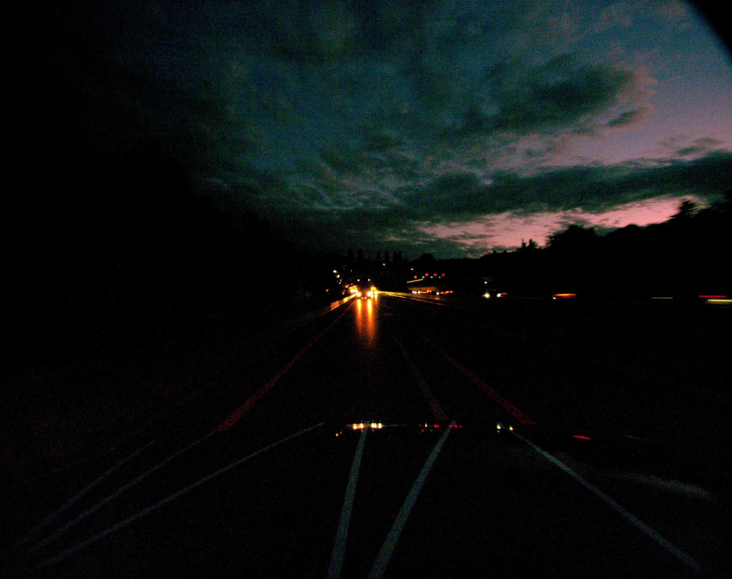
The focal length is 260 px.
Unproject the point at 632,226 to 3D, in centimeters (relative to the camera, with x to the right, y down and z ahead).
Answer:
(4918, -1230, 4774)

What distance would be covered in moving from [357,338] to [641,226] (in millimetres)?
65461

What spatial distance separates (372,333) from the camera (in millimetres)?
9803

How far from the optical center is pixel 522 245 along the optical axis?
71.3 meters

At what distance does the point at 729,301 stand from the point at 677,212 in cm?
2728

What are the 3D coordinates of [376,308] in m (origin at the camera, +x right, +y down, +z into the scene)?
(0.80, 1.33, 21.79)

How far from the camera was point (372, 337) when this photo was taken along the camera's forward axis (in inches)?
348

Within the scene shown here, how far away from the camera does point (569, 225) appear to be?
59.0 metres

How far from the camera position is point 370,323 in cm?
1265

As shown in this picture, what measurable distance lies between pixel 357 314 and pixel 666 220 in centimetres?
5223

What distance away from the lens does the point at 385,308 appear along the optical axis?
2075 cm

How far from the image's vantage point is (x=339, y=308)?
2296 cm

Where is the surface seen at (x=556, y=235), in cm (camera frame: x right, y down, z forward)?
(5003, -1508, 6789)

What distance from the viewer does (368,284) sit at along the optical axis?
46.6 meters

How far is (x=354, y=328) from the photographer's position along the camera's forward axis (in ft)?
36.8
